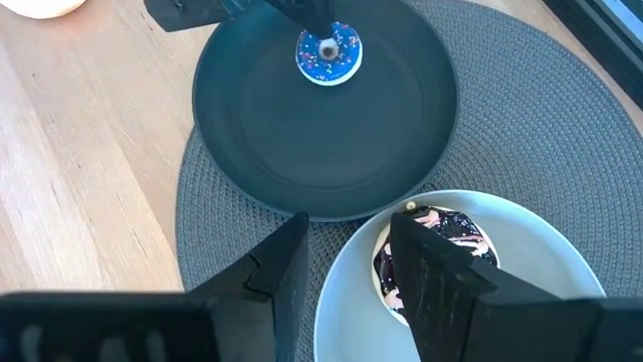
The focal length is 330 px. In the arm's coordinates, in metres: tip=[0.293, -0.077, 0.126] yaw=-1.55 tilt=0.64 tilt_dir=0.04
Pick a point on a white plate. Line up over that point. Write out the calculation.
White plate: at (522, 250)
Going straight down, the gripper lands at: (338, 256)
Error right in the image ≈ 0.134 m
Error up in the image ≈ 0.004 m
Image right, in the arm's axes = (cos(yaw), sin(yaw)) = (cos(-1.55), sin(-1.55)) = (0.021, -1.000)
Image up, in the arm's axes = (-sin(yaw), cos(yaw)) = (1.000, 0.021)
Move = error right · image right + error up · image up = 0.134 · (0.021, -1.000) + 0.004 · (1.000, 0.021) = (0.007, -0.134) m
New position = tip + move = (0.293, -0.077) + (0.007, -0.134) = (0.300, -0.211) m
Distance to move = √(0.007² + (-0.134)²) = 0.134 m
Lined up already (within 0.02 m)? 0.134 ≥ 0.02, so no
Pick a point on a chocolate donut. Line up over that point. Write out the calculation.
Chocolate donut: at (460, 227)
Going straight down, the gripper lands at: (338, 256)
Error right in the image ≈ 0.080 m
Error up in the image ≈ 0.017 m
Image right, in the arm's axes = (cos(yaw), sin(yaw)) = (cos(-1.55), sin(-1.55)) = (0.021, -1.000)
Image up, in the arm's axes = (-sin(yaw), cos(yaw)) = (1.000, 0.021)
Move = error right · image right + error up · image up = 0.080 · (0.021, -1.000) + 0.017 · (1.000, 0.021) = (0.019, -0.080) m
New position = tip + move = (0.293, -0.077) + (0.019, -0.080) = (0.312, -0.157) m
Distance to move = √(0.019² + (-0.080)²) = 0.082 m
Lined up already (within 0.02 m)? 0.082 ≥ 0.02, so no
